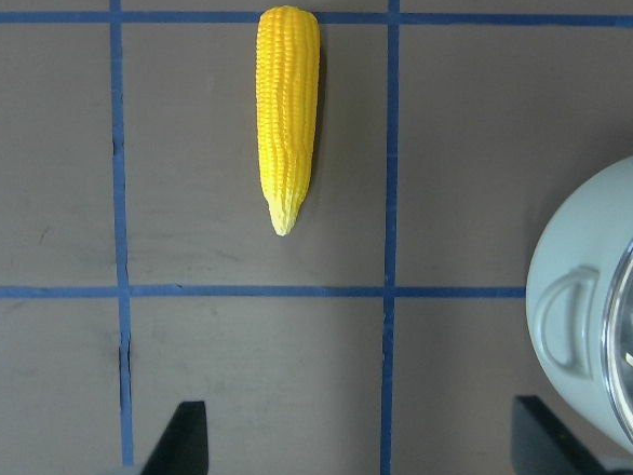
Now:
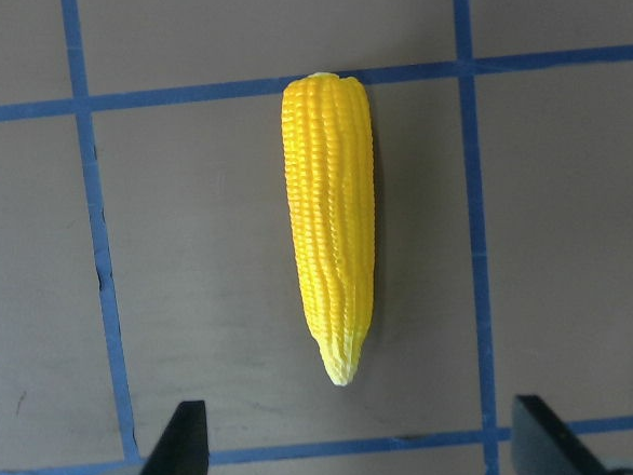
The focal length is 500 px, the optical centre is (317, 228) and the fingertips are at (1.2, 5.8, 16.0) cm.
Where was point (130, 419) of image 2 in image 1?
[124, 254]
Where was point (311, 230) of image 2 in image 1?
[269, 113]
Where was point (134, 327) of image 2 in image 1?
[135, 185]
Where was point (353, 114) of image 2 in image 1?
[306, 35]
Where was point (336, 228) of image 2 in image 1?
[286, 112]
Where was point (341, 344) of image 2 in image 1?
[283, 200]
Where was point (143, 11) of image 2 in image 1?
out of view
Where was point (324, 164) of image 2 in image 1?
[282, 66]
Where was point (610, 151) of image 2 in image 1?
[492, 90]
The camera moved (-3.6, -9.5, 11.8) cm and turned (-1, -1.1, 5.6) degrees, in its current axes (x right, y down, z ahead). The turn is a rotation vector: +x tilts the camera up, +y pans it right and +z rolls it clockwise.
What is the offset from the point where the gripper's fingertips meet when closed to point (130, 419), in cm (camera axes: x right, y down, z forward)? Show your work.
Match in image 1: (124, 254)
Lens distortion: small
Without the rotation = (124, 254) rotated by (1, 1.1, -5.6) degrees = (138, 263)
Shift in y = 263 - 419 = -156 px
Pixels from centre = 263 - 228 = 35 px
Depth = (focal length · move down - pixels from centre · move ahead) / shift = (500 · (-9.5) - 35 · 11.8) / (-156) = (-4750 - 413) / (-156) = -5163 / (-156) = 33.1 cm
Right of the camera = (x - centre x) · depth / focal length = (130 - 317) · 33.1 / 500 = -12.4 cm
Down from the camera = (y - centre y) · depth / focal length = (419 - 228) · 33.1 / 500 = 12.6 cm
From the fingertips = (right, down, depth) - fingertips = (-12.4, 12.6, 33.1) - (1.2, 5.8, 16.0) = (-13.6, 6.8, 17.1) cm
Between the fingers? no
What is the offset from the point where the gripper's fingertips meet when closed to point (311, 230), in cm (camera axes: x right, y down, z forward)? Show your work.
Match in image 1: (269, 113)
Lens distortion: small
Without the rotation = (269, 113) rotated by (1, 1.1, -5.6) degrees = (267, 109)
Shift in y = 109 - 230 = -121 px
Pixels from centre = 109 - 228 = -119 px
Depth = (focal length · move down - pixels from centre · move ahead) / shift = (500 · (-9.5) - (-119) · 11.8) / (-121) = (-4750 - (-1404.2)) / (-121) = -3345.8 / (-121) = 27.7 cm
Right of the camera = (x - centre x) · depth / focal length = (311 - 317) · 27.7 / 500 = -0.3 cm
Down from the camera = (y - centre y) · depth / focal length = (230 - 228) · 27.7 / 500 = 0.1 cm
From the fingertips = (right, down, depth) - fingertips = (-0.3, 0.1, 27.7) - (1.2, 5.8, 16.0) = (-1.5, -5.7, 11.7) cm
Between the fingers? no
